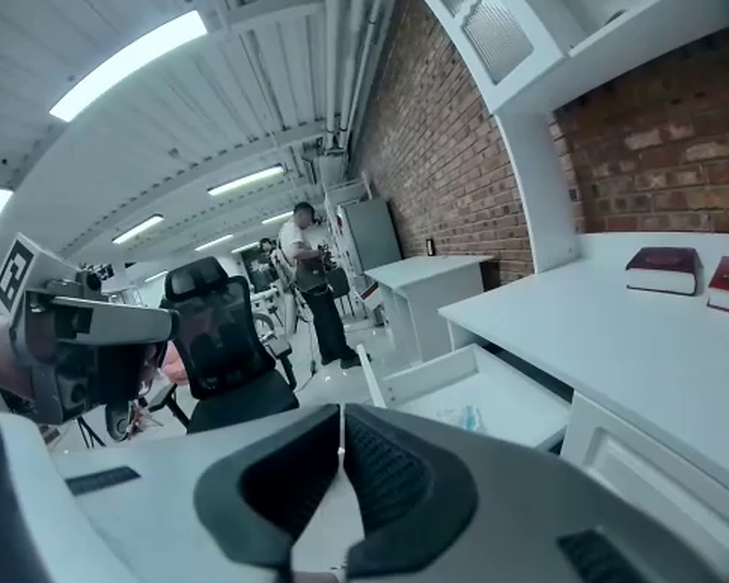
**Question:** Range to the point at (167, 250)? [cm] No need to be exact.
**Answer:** Around 345 centimeters.

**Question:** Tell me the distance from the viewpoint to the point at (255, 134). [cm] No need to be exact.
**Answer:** Estimated at 258 centimeters.

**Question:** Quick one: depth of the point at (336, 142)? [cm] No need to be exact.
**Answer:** The camera is 295 centimeters from the point at (336, 142).

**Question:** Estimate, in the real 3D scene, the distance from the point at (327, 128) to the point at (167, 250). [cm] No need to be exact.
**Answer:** About 373 centimeters.

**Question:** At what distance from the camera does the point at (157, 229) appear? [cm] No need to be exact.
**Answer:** Roughly 328 centimeters from the viewpoint.

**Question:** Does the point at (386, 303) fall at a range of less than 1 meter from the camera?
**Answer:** no

